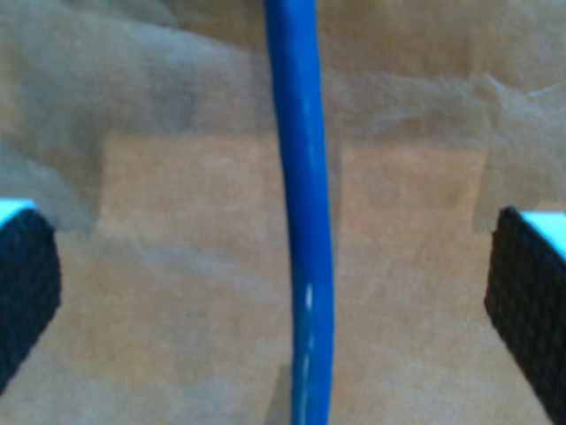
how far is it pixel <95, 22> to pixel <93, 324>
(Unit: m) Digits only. 0.054
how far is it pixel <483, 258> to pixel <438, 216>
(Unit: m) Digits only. 0.012
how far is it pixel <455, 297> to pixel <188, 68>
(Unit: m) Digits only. 0.062
